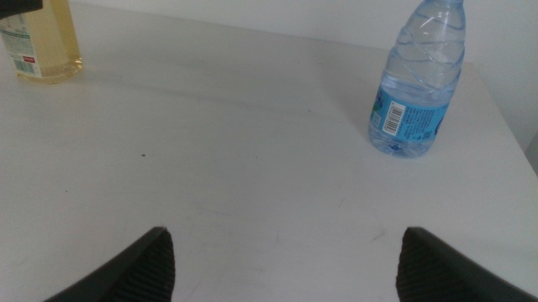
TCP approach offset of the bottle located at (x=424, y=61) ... 0.22 metres
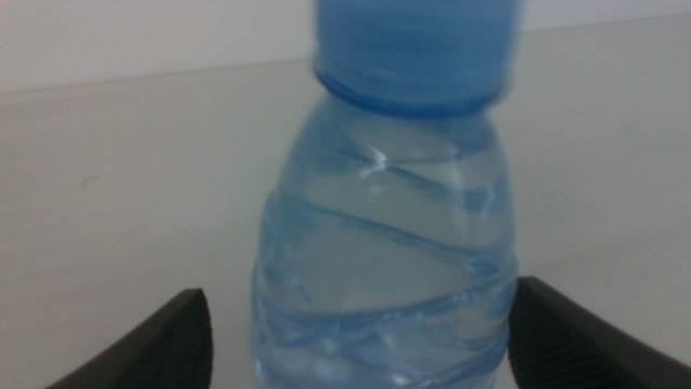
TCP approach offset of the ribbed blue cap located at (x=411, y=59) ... 0.32 metres
